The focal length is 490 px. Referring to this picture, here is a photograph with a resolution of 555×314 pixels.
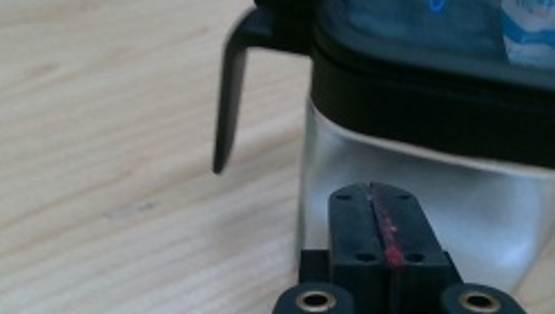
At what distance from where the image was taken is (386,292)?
2.97 inches

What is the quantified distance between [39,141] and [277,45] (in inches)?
5.06

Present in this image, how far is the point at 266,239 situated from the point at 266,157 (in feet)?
0.148

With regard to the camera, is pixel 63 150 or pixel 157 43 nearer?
pixel 63 150

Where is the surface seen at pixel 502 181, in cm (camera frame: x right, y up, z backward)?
(5.2, -0.6, -10.8)

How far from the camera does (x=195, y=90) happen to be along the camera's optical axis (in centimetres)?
24.3

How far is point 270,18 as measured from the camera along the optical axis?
5.06 inches

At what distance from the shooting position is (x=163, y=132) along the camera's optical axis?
21.6 centimetres

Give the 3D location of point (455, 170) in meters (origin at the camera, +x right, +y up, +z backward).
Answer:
(0.038, -0.003, -0.099)

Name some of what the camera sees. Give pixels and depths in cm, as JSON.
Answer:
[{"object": "glossy black lid", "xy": [455, 99], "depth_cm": 9.5}]

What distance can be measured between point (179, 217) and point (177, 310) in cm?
4.0

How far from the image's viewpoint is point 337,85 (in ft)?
0.342

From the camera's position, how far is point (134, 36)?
28.2 centimetres

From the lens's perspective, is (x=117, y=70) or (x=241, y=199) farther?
(x=117, y=70)

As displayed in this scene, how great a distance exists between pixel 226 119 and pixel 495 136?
8.0 cm

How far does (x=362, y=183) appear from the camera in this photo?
10.6 centimetres

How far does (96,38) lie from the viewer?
276 millimetres
